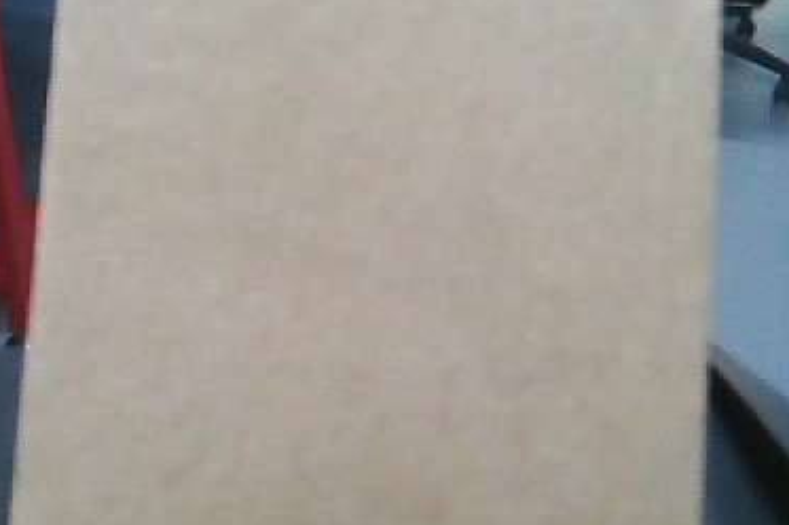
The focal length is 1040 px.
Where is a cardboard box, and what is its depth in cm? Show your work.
Pixel: (371, 161)
Endpoints: (44, 145), (714, 173)
Apparent size = √((714 - 44)² + (173 - 145)²) = 671 px
Physical size ≈ 5.0 cm
Depth = focal length × physical size / apparent size = 1040 × 5.0 / 671 = 7.7 cm
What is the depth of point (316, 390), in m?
0.079
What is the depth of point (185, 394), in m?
0.079
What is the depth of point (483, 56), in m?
0.077
